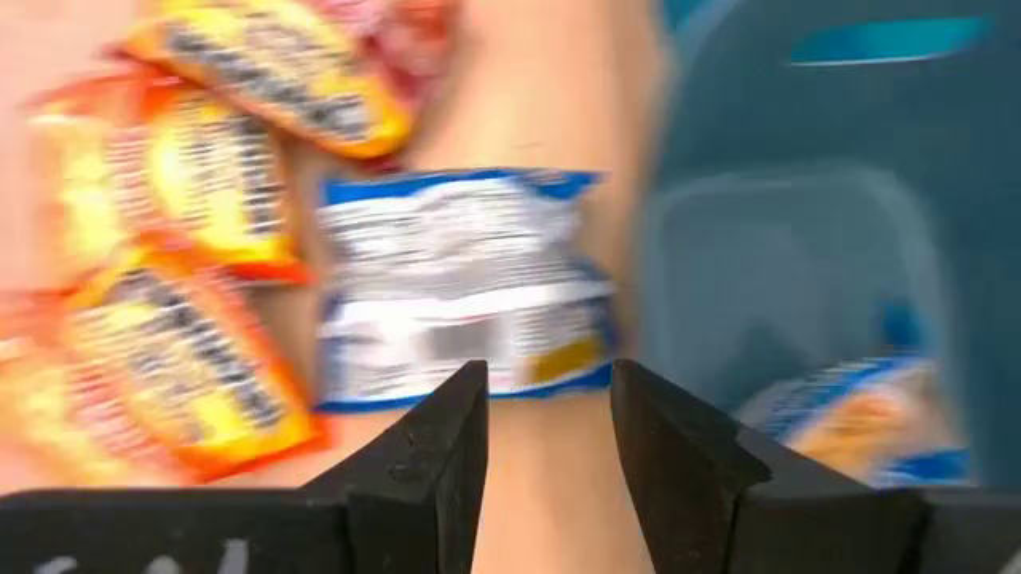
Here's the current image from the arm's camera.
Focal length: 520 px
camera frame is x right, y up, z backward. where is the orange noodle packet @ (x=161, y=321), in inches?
(-5.2, -0.5, -7.6)
